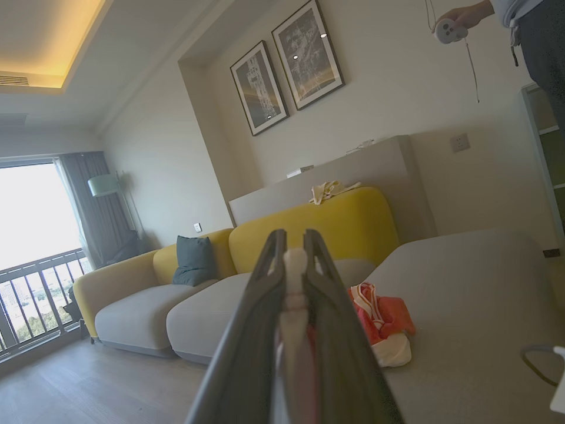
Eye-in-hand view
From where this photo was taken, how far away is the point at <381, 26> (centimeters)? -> Approximately 160.3 cm.
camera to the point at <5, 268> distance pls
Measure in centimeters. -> Depth: 275.3 cm.
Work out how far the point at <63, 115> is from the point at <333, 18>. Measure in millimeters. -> It's about 2747 mm.
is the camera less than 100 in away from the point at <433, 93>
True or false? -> True
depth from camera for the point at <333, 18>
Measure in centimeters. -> I'd say 175.9 cm.
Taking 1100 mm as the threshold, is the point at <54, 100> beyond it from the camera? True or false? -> True
